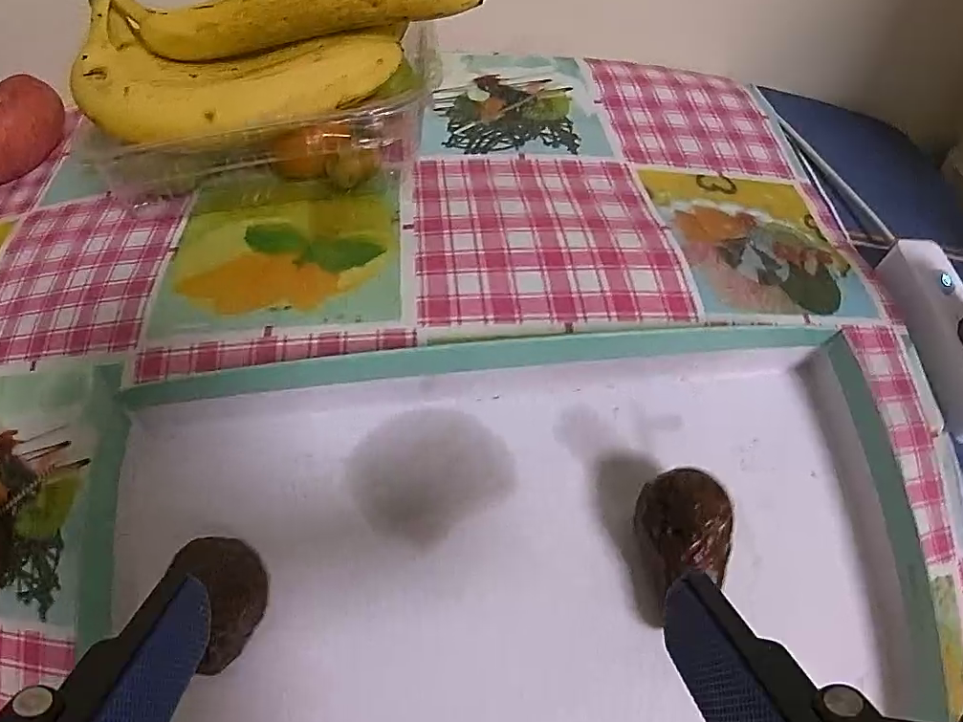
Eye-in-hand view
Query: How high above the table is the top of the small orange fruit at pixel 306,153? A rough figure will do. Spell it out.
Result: Four centimetres.
